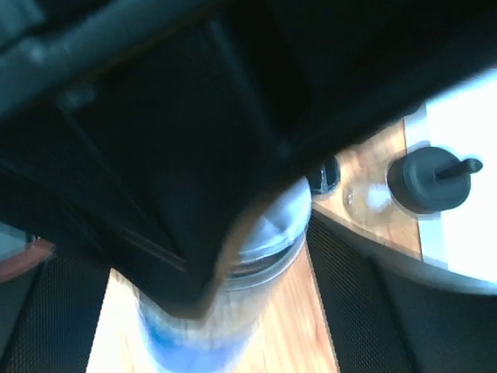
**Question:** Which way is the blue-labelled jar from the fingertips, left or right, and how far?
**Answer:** Left by 0.2 cm

